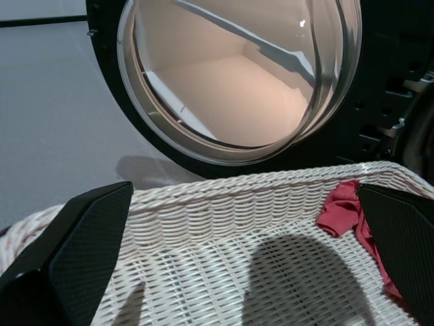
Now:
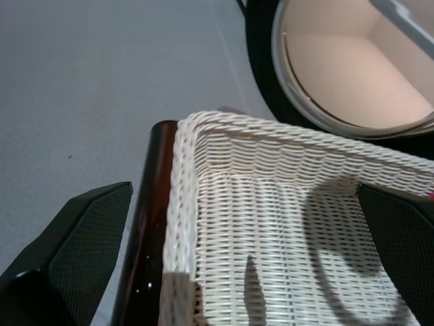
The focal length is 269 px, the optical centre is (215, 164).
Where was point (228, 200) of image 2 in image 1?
[112, 302]
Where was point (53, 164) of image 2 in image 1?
out of view
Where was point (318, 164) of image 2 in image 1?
[207, 214]
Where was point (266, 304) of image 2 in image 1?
out of view
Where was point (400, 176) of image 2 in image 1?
[294, 193]
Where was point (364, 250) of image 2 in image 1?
[287, 288]
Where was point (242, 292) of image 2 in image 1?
out of view
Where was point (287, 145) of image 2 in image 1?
[163, 210]
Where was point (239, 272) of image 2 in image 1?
out of view
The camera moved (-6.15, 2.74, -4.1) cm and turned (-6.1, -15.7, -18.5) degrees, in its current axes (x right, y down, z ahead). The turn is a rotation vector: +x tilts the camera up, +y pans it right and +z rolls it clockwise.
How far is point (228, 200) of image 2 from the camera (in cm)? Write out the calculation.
Match in image 1: (112, 302)
Lens distortion: small
Corrected for the turn = (112, 302) rotated by (6.1, 15.7, 18.5) degrees = (163, 235)
Shift in x = 163 - 228 = -65 px
Pixels from centre = 163 - 215 = -52 px
Depth = (focal length · move right - pixels from centre · move ahead) / shift = (269 · (-6.15) - (-52) · (-4.1)) / (-65) = (-1654.35 - 213.2) / (-65) = -1867.55 / (-65) = 28.7 cm
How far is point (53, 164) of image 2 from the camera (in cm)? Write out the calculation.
Match in image 1: out of view, so can't triangulate
Estimated depth ≈ 61.1 cm
